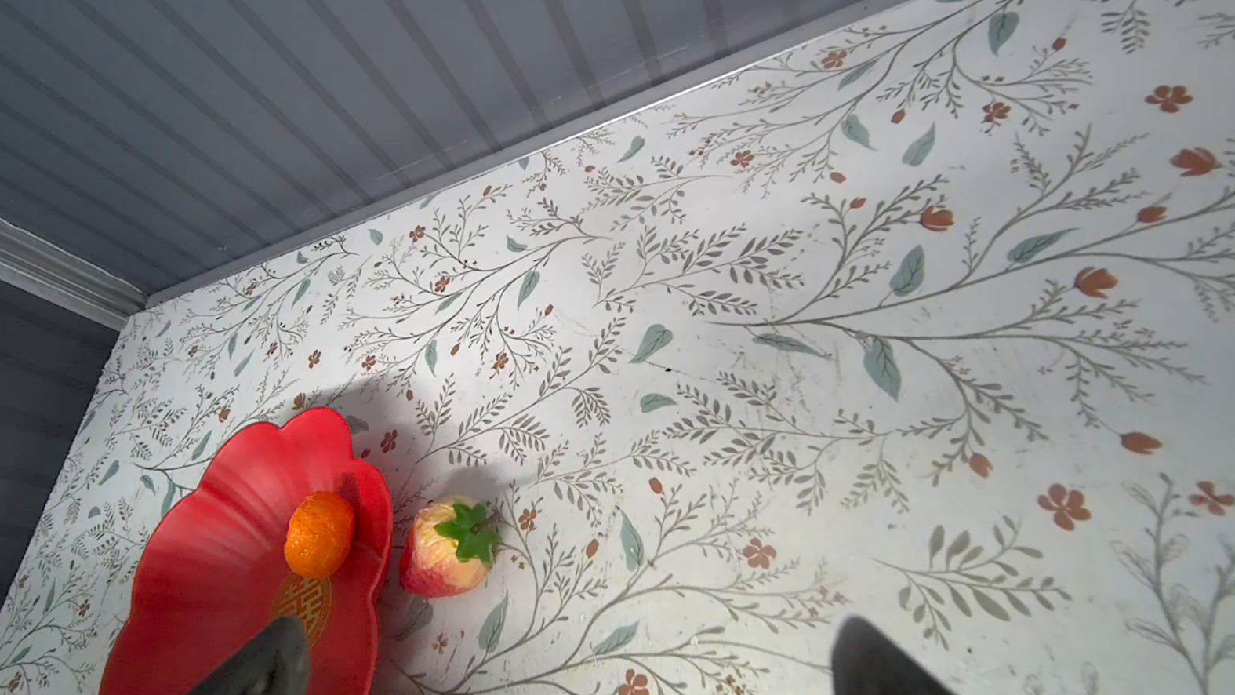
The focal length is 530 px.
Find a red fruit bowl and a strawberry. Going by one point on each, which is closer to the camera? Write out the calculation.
Red fruit bowl: pixel (214, 582), depth ≈ 40.8 cm
Strawberry: pixel (454, 536), depth ≈ 29.7 cm
Comparison: 29.7 < 40.8
Closer to the camera: strawberry
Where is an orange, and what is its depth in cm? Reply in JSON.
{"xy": [318, 540], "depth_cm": 34.9}
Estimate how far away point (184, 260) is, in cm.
69.5
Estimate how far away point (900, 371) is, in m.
0.275
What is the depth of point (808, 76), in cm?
37.8
